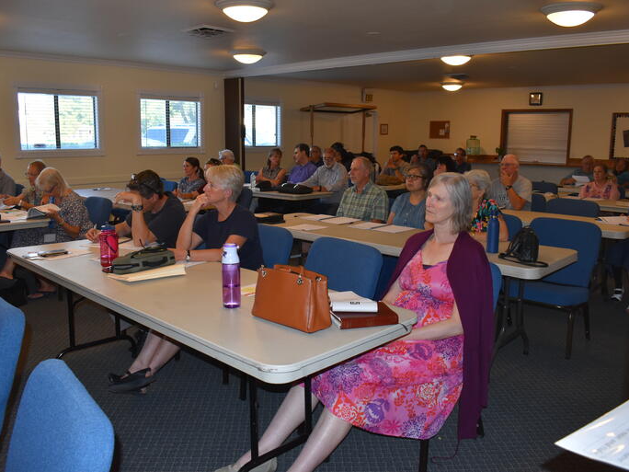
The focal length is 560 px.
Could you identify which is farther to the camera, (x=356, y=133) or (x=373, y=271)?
(x=356, y=133)

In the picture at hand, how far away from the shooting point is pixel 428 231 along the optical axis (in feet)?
8.70

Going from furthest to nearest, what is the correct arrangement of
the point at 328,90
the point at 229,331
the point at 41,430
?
the point at 328,90 → the point at 229,331 → the point at 41,430

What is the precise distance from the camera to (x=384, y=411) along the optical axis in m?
2.10

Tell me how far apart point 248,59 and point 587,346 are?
5807mm

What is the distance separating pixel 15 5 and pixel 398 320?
17.7ft

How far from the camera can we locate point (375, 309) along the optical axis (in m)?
2.02

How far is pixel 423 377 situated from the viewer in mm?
2206

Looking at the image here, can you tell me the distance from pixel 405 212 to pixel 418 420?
102 inches

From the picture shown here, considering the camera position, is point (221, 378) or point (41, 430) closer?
point (41, 430)

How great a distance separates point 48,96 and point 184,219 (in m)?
6.45

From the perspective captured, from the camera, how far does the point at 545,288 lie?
369 centimetres

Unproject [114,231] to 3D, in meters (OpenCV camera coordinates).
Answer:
(-1.03, -0.02, 2.86)

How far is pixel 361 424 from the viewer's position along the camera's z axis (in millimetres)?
2076

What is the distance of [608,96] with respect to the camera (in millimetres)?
12216

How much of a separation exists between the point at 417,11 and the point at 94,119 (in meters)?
5.87

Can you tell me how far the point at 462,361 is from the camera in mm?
2339

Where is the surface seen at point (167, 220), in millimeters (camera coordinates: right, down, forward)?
(-941, -100, 3563)

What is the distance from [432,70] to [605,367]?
7763mm

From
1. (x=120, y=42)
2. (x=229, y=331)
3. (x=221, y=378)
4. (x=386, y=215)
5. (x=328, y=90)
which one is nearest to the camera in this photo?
(x=229, y=331)

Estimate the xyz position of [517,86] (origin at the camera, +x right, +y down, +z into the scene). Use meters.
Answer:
(4.83, -3.55, 13.32)

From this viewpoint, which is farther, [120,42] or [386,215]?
[120,42]

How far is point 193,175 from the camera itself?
24.1 feet
